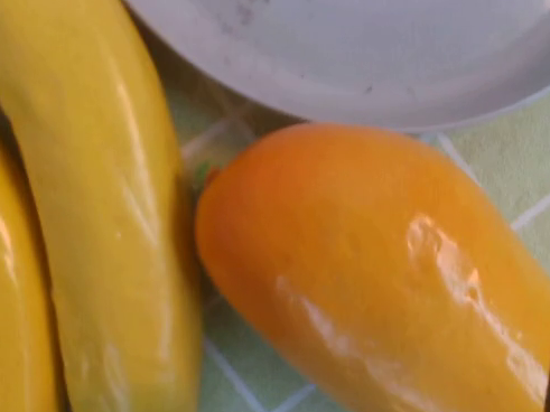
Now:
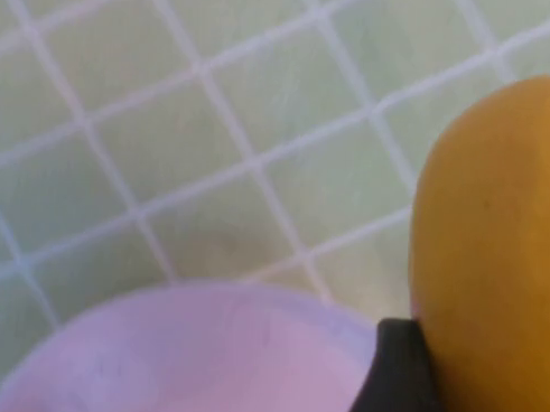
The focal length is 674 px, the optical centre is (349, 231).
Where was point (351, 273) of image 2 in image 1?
out of view
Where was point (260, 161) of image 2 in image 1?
out of view
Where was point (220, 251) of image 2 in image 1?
out of view
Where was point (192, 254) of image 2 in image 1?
out of view
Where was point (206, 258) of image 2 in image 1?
out of view
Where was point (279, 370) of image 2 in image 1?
out of view
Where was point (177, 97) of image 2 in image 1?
out of view
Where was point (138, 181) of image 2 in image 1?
out of view
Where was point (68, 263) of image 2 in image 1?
out of view
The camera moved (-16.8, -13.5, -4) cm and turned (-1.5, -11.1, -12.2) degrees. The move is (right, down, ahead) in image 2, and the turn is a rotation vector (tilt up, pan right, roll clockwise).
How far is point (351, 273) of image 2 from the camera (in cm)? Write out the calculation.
In image 1: out of view, so can't triangulate
Depth ~ 24.3 cm
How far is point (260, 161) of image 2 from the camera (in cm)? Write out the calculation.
In image 1: out of view, so can't triangulate
Depth ~ 24.3 cm
